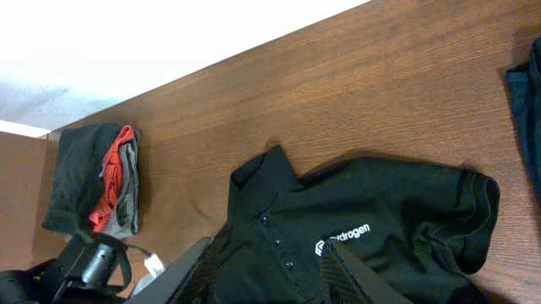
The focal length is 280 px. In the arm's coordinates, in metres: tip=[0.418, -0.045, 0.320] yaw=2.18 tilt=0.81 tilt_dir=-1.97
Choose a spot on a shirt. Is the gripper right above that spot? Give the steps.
Shirt: at (381, 210)
Where the gripper would land: (386, 226)
Error right in the picture ≈ -0.005 m
Error up in the picture ≈ 0.021 m
Picture right, in the arm's axes = (cos(yaw), sin(yaw)) = (cos(2.18), sin(2.18)) = (-0.572, 0.820)
Picture up, in the arm's axes = (-sin(yaw), cos(yaw)) = (-0.820, -0.572)
Move = error right × picture right + error up × picture up = -0.005 × (-0.572, 0.820) + 0.021 × (-0.820, -0.572) = (-0.014, -0.016) m
Goal = tip + move = (0.418, -0.045) + (-0.014, -0.016) = (0.404, -0.061) m
Distance to move = √((-0.014)² + (-0.016)²) = 0.021 m
Lined up (within 0.02 m)? 0.021 ≥ 0.02, so no
